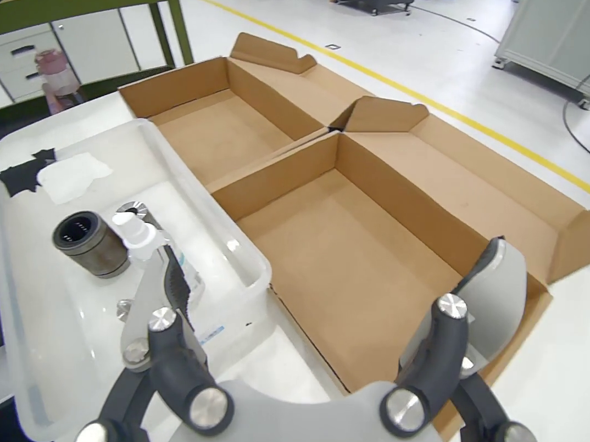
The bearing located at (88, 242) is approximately 0.05 m in width.
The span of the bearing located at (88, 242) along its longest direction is 0.08 m.
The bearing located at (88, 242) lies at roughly 0.27 m from the camera.
